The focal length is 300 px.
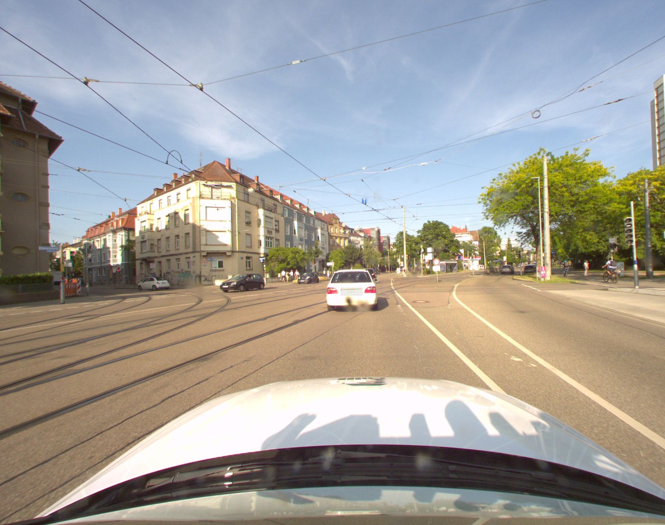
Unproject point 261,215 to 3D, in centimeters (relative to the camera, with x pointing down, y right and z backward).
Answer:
(-730, -1115, -4812)

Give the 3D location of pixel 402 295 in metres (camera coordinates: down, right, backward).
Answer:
(1.71, 3.66, -15.08)

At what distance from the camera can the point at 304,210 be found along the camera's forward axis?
7002 cm

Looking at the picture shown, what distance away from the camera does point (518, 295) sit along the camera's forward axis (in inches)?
525

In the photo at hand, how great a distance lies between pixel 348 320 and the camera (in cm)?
843

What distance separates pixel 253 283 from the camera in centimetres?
2528

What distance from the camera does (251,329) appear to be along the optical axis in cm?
775

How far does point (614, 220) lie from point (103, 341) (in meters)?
44.7

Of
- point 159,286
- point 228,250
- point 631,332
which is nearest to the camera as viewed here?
point 631,332

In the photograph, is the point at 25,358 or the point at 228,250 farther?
the point at 228,250

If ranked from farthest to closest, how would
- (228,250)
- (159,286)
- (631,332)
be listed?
(228,250) > (159,286) > (631,332)

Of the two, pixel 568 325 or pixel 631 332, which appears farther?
pixel 568 325

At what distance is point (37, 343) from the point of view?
734 centimetres

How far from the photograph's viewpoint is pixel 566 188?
2528cm

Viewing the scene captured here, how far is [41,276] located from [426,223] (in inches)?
2750

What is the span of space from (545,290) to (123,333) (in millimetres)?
18891

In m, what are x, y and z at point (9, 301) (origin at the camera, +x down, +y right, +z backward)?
(2.26, -19.01, -19.18)

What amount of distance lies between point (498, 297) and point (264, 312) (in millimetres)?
10348

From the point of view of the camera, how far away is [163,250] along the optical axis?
159ft

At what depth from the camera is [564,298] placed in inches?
472

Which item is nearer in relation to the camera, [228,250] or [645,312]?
[645,312]

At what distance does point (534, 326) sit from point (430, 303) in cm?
490

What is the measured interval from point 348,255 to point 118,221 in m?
46.7
